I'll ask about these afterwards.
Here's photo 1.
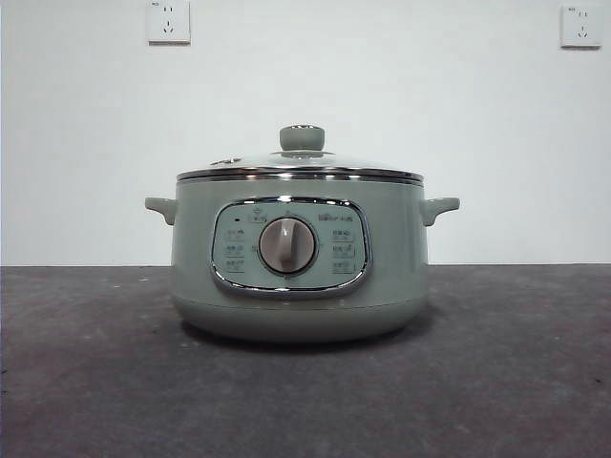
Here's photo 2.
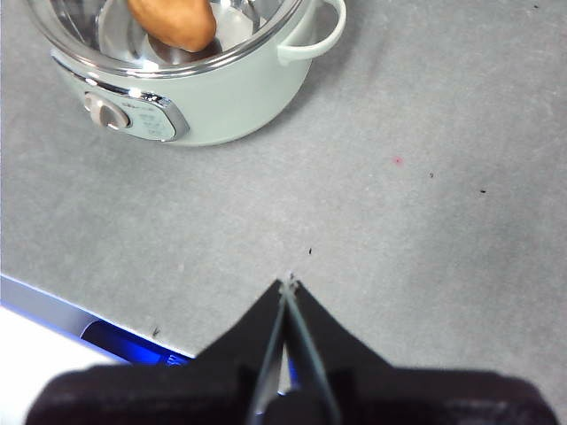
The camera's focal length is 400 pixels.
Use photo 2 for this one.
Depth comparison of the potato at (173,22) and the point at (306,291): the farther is the potato at (173,22).
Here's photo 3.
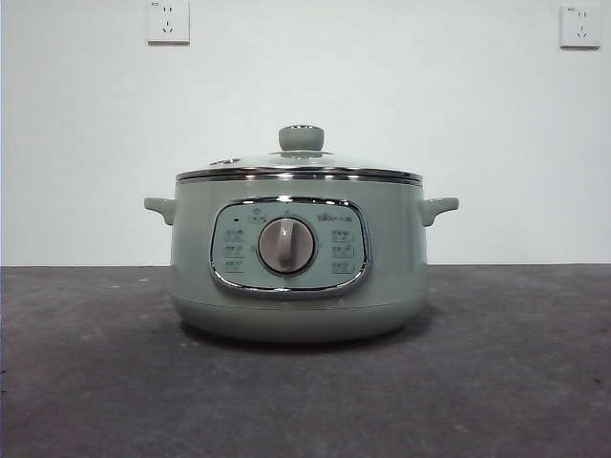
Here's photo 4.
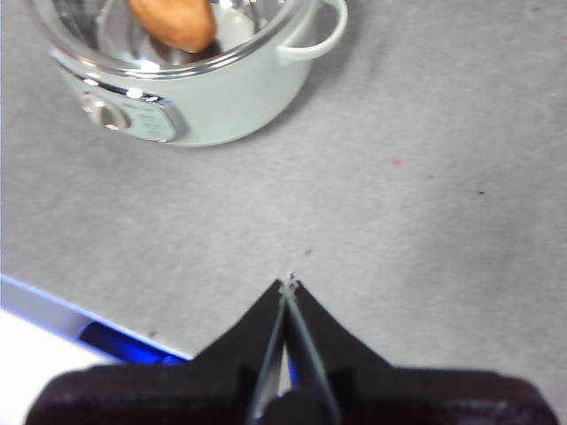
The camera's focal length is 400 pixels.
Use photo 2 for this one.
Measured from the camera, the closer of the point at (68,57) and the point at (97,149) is the point at (68,57).
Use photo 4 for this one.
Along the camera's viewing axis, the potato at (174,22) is 34.7 centimetres out.
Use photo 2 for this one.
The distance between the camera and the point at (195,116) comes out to 34.1 centimetres.
